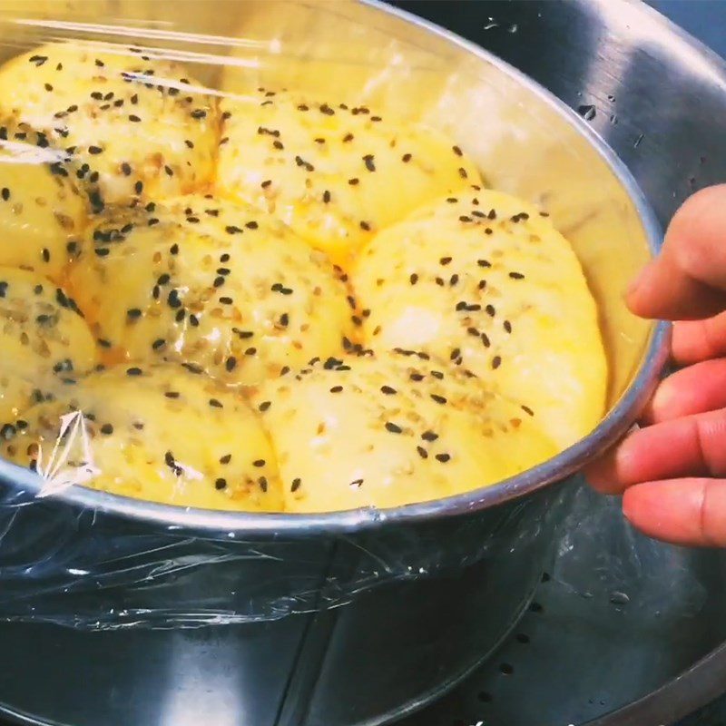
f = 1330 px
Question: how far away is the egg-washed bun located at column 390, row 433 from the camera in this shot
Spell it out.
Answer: Three hundred sixty-five millimetres.

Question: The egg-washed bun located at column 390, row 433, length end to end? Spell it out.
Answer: Eighty millimetres.

